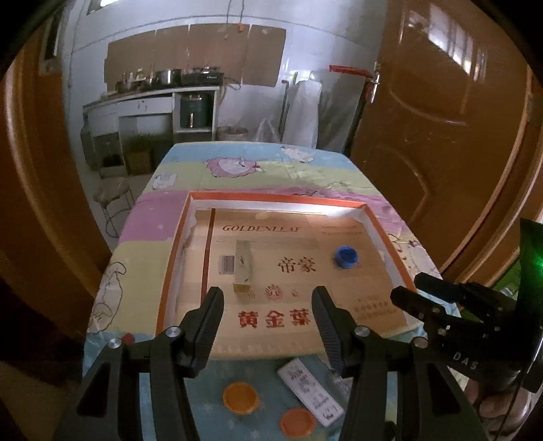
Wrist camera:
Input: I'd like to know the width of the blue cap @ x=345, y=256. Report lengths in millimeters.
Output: That'd be about 31 millimeters.
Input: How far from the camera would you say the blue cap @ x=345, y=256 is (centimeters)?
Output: It's 26.3 centimeters away.
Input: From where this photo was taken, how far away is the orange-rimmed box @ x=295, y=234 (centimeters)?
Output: It's roughly 29.9 centimeters from the lens.
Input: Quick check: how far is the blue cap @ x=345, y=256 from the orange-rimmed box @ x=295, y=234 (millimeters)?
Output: That's roughly 80 millimeters.
